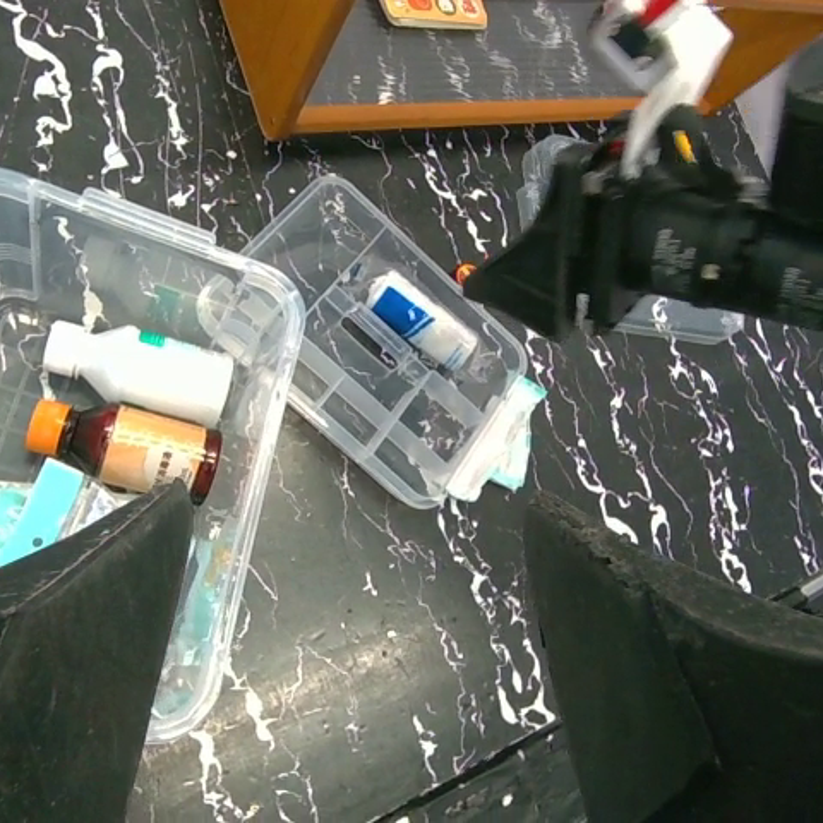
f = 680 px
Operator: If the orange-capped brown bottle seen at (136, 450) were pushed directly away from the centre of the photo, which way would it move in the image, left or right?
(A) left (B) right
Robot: (A) left
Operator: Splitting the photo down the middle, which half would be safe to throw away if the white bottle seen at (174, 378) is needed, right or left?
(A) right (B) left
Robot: (A) right
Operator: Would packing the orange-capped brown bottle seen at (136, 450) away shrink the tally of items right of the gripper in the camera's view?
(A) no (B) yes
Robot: (A) no
